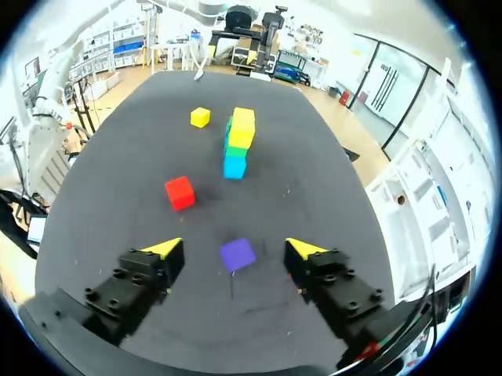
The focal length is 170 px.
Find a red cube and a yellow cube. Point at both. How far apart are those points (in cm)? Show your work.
Red cube: at (180, 192), depth ≈ 20.2 cm
Yellow cube: at (201, 115), depth ≈ 32.0 cm
Offset in the image plane ≈ 15.3 cm
Depth offset = 32.0 − 20.2 = 11.8 cm
Straight-line distance = √(offset in the image plane² + depth offset²) = √(15.3² + 11.8²) = 19.3 cm
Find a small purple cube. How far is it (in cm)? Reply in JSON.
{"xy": [238, 254], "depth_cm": 16.7}
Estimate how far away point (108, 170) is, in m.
0.227
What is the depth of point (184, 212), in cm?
21.6
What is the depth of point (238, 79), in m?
0.590
